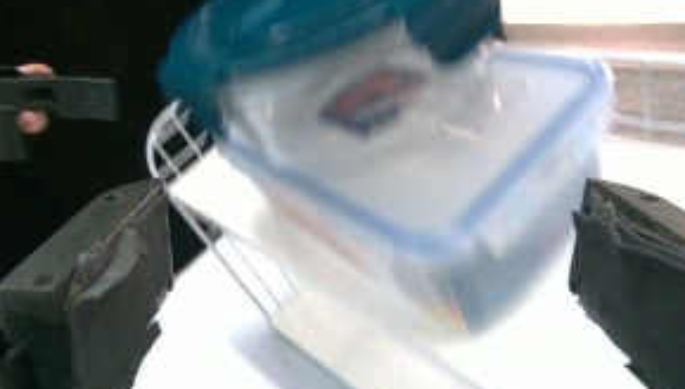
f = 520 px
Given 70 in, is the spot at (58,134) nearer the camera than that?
Yes.
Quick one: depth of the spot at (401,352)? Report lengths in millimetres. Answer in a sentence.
The spot at (401,352) sits 454 mm from the camera.
